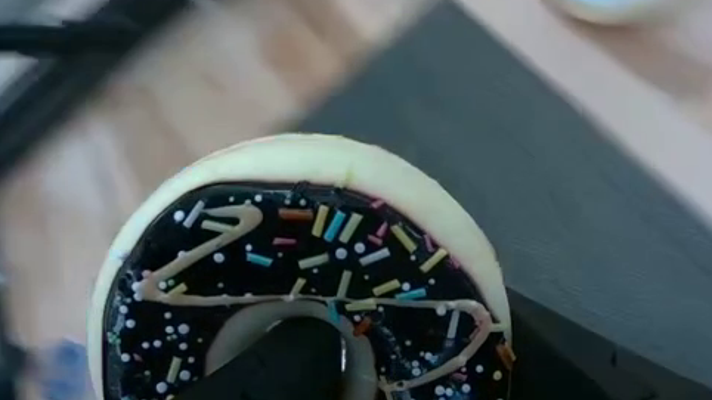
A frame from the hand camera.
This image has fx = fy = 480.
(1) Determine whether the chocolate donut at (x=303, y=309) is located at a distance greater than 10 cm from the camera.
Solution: no
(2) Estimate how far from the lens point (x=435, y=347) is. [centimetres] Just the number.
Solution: 7.7
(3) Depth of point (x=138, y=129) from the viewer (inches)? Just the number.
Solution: 17.4
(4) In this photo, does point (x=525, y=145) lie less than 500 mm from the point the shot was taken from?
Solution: yes
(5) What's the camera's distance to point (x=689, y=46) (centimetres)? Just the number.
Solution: 27.0
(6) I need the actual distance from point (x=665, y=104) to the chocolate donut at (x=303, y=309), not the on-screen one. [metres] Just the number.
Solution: 0.270
